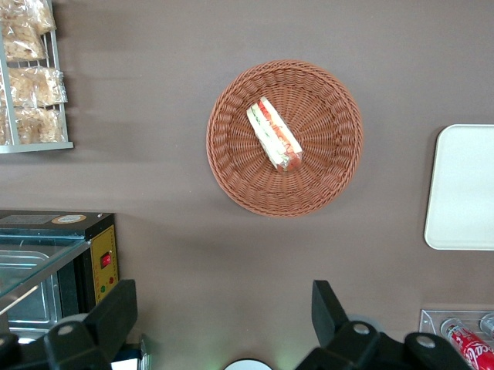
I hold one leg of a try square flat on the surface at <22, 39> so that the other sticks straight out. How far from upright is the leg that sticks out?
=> 36 degrees.
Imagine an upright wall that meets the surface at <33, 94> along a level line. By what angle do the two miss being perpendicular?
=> 24 degrees.
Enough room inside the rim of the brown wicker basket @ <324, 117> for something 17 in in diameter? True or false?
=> False.
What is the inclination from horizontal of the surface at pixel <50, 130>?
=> 8 degrees.
